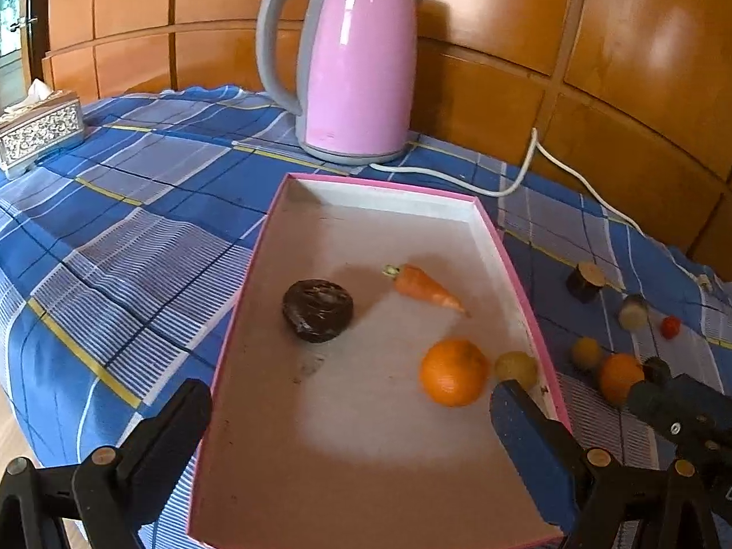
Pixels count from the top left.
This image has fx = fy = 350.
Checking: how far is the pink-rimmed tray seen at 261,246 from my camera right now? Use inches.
approximately 9.5 inches

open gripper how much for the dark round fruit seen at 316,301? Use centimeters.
approximately 4.3 centimeters

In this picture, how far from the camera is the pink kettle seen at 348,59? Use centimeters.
approximately 32.4 centimeters

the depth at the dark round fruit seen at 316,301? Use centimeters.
approximately 20.9 centimeters

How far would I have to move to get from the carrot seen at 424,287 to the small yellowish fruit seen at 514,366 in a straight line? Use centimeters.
approximately 8.4 centimeters

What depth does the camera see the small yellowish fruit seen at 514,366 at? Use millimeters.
approximately 193 millimeters

